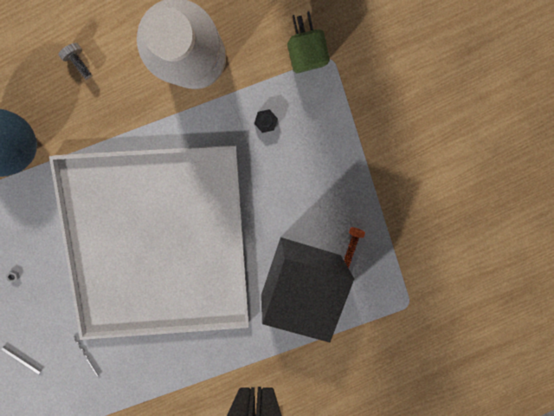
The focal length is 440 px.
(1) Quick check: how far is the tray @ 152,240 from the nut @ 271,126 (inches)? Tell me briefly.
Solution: Straight-line distance, the tray @ 152,240 to the nut @ 271,126: 6.2 inches.
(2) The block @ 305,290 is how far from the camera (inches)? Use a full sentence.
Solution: The distance between the lens and the block @ 305,290 is 14.7 inches.
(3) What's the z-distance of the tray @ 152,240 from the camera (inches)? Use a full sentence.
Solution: The tray @ 152,240 sits 16.5 inches from the camera.
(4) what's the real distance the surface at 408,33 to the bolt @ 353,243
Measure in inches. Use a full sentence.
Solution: The distance of the surface at 408,33 from the bolt @ 353,243 is about 7.8 inches.
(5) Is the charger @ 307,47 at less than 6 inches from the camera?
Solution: No
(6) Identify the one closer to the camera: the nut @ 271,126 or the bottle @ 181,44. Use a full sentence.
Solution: Of the two, the nut @ 271,126 and the bottle @ 181,44, the one nearest the camera is the bottle.
